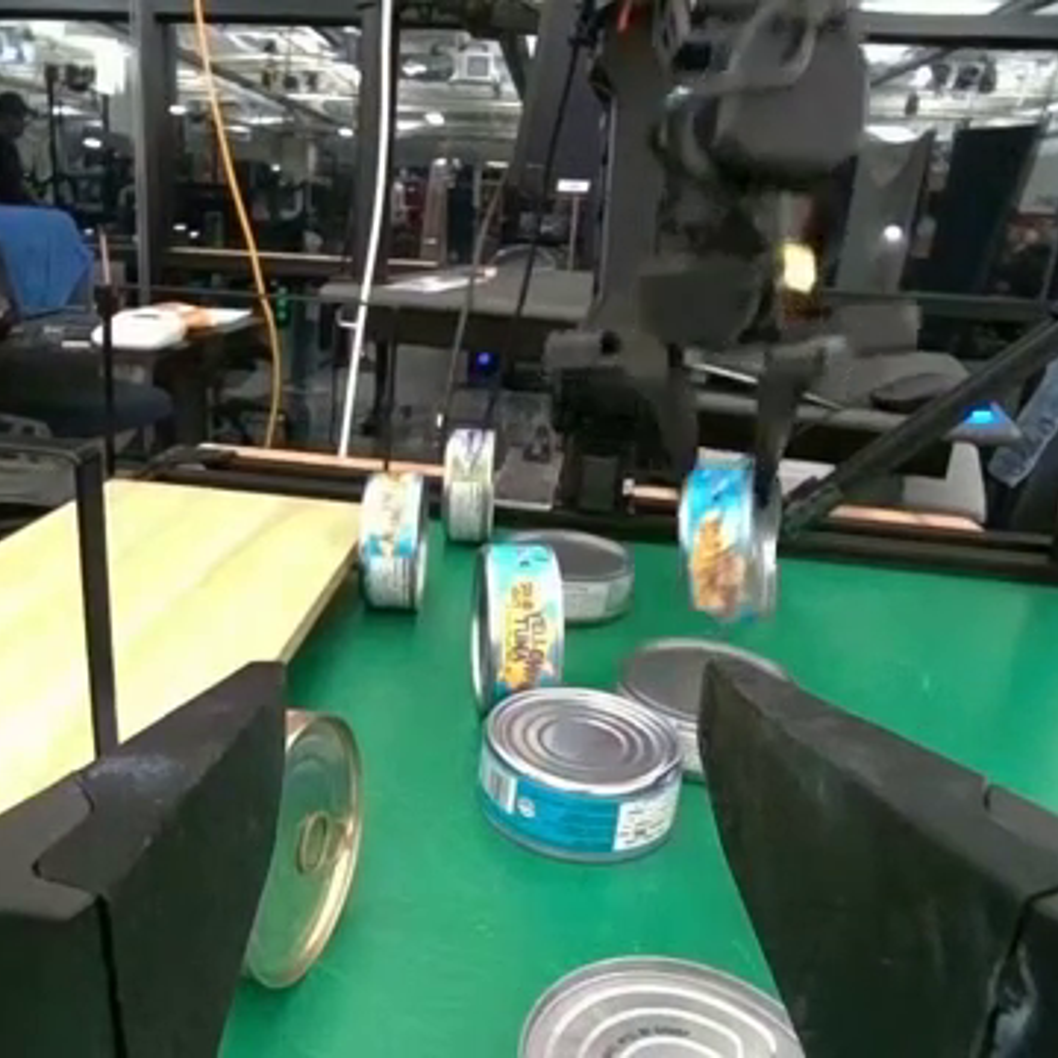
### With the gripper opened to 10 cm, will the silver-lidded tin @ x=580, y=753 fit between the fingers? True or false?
true

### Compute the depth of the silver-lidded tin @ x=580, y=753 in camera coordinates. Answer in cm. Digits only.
38

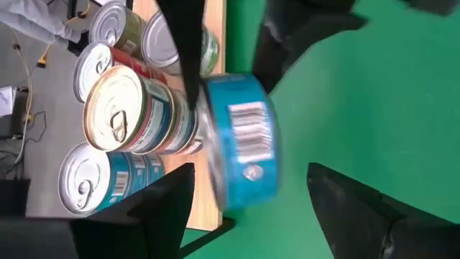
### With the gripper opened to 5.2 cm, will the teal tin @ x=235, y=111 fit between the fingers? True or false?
true

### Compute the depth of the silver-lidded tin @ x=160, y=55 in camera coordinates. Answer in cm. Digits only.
29

